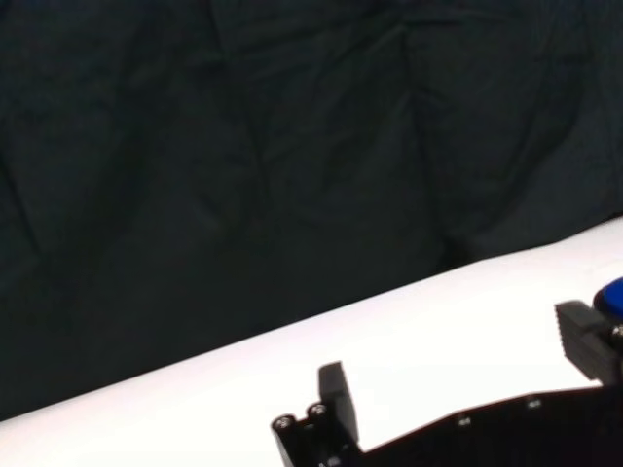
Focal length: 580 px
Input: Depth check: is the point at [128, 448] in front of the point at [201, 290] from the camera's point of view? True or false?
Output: True
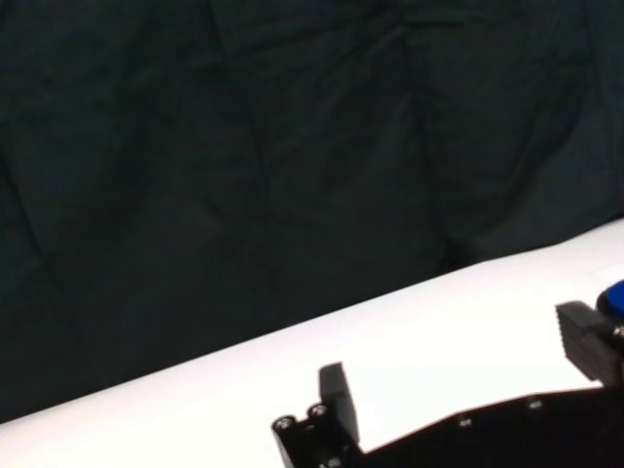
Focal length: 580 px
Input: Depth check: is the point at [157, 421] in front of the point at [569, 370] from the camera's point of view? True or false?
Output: False
